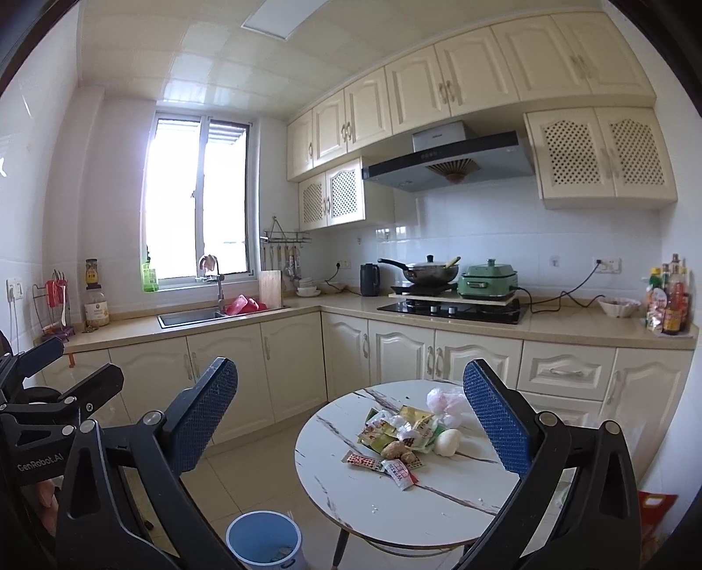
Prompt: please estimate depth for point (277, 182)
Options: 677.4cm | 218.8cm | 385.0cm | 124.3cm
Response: 218.8cm

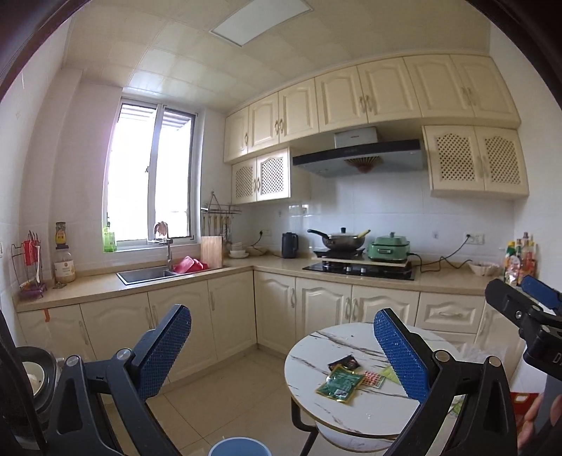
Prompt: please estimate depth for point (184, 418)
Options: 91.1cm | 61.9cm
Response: 91.1cm

